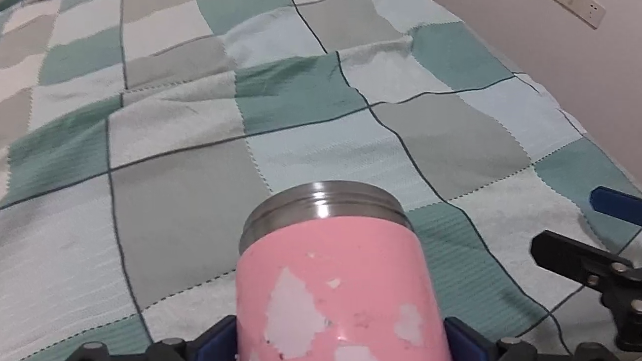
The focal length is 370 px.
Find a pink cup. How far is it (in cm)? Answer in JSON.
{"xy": [341, 327], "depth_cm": 10.5}
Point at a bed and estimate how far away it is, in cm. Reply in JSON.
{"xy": [173, 125], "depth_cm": 23.3}
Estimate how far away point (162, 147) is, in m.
0.22
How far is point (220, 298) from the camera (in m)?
0.18
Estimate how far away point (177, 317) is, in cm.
16.9
